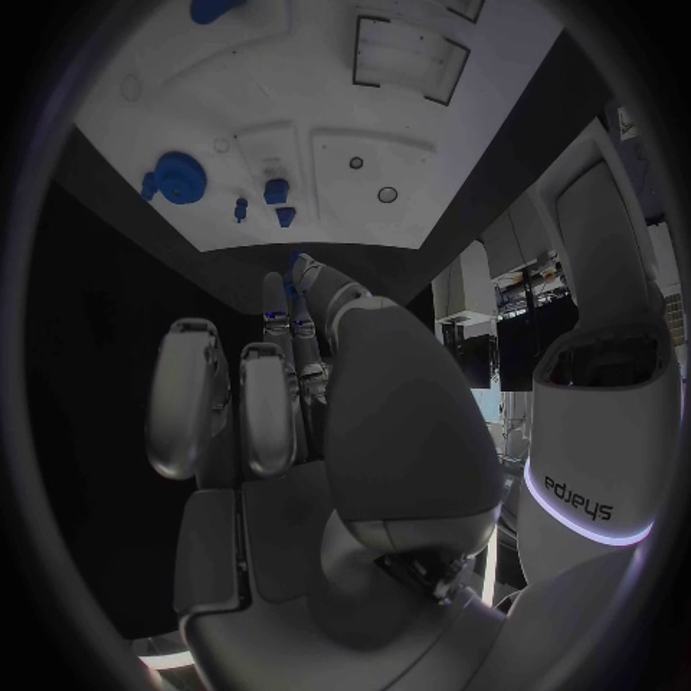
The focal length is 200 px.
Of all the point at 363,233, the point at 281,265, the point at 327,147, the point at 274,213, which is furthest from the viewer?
the point at 281,265

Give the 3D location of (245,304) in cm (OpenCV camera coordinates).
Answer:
(-30.5, -9.6, 56.6)

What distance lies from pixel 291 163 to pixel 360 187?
0.075m

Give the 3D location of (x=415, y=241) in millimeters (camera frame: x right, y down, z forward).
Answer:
(116, -129, 282)

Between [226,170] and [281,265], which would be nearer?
[226,170]

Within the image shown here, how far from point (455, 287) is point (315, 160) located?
1.655 meters

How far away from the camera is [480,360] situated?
144.0 centimetres

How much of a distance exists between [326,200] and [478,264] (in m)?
1.821

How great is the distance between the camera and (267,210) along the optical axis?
215mm

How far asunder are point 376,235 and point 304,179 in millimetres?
133

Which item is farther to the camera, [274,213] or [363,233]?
[363,233]

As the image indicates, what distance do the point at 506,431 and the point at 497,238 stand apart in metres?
2.802

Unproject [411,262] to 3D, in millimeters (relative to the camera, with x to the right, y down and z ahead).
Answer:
(132, -123, 350)

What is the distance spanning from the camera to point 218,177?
15.5 centimetres

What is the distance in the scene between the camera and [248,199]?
19.2cm

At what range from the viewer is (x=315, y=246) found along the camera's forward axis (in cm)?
30.1

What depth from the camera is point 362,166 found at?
0.521 feet

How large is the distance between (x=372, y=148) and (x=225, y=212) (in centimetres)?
19.0

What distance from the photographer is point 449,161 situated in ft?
0.476

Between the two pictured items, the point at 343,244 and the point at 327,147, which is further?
the point at 343,244

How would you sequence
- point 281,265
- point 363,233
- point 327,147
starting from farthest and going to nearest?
point 281,265 → point 363,233 → point 327,147

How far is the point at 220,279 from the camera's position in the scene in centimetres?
39.3

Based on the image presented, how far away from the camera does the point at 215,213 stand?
203 millimetres
